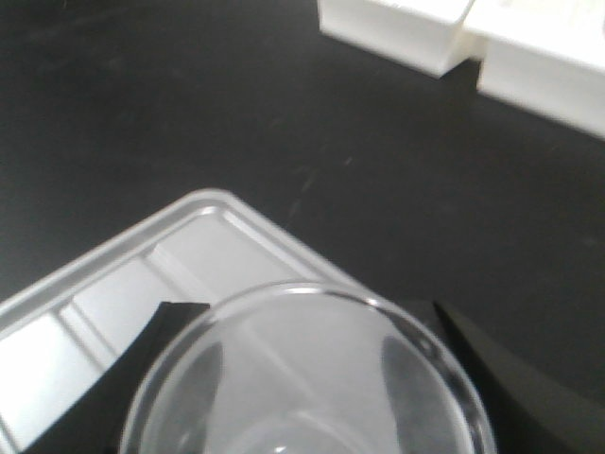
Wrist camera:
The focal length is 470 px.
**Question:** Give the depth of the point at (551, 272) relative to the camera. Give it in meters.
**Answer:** The camera's distance to the point at (551, 272) comes out to 0.235m.

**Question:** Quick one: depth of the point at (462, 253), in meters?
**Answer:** The point at (462, 253) lies at roughly 0.242m from the camera.

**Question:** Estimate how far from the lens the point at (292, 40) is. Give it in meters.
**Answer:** From the lens, the point at (292, 40) is about 0.429m away.

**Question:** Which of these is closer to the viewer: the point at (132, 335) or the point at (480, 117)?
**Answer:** Comparing how far the point at (132, 335) and the point at (480, 117) are from the camera, the nearer is the point at (132, 335).

